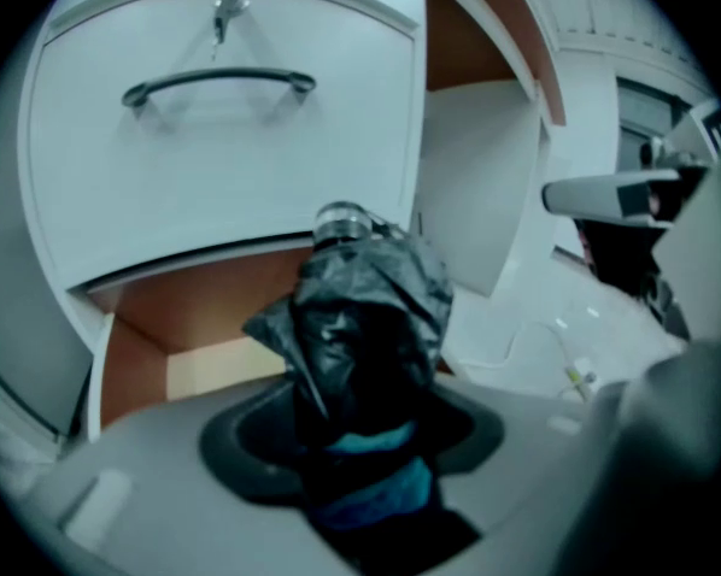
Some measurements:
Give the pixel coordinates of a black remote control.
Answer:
This photo doesn't show any black remote control.
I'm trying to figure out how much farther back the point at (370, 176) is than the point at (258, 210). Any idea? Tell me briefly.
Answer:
It's 3 cm farther away.
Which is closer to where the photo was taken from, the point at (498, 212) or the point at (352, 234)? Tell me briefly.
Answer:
The point at (352, 234), I think.
